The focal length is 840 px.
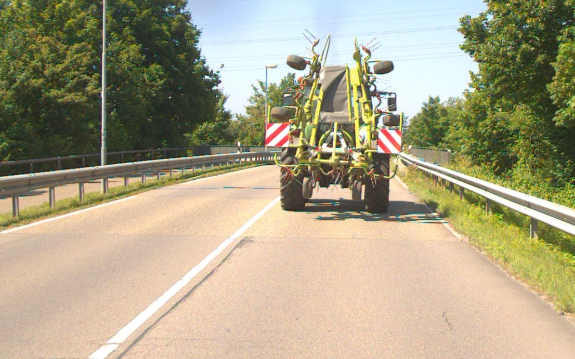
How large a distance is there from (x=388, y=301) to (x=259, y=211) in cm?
963

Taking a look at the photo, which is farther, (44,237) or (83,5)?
(83,5)

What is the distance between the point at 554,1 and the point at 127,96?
2323 centimetres

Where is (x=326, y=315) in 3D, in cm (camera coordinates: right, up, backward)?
(34, -113, -737)

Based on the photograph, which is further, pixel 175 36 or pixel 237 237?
pixel 175 36

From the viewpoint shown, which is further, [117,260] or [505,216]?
[505,216]

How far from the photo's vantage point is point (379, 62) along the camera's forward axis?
15.9 metres

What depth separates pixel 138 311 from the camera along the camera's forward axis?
7619 mm

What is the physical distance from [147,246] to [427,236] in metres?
4.47

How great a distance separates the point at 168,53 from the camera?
46706 mm

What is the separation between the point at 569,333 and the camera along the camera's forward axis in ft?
22.0

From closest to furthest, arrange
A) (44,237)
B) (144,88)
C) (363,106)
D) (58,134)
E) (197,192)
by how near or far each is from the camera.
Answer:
(44,237) < (363,106) < (197,192) < (58,134) < (144,88)

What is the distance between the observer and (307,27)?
1589cm

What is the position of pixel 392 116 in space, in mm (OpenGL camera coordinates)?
(1968, 1136, -15678)

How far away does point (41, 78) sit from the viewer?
34.7m

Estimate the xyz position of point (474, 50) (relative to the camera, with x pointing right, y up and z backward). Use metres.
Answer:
(6.26, 4.10, -27.51)

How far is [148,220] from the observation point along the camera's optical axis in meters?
15.6

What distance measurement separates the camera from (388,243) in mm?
12396

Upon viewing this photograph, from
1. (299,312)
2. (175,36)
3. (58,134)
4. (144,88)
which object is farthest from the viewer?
(175,36)

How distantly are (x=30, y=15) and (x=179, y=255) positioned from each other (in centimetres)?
2816

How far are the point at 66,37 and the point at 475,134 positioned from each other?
65.5 ft

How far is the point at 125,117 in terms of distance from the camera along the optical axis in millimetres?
41086

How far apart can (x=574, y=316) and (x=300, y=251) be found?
477cm
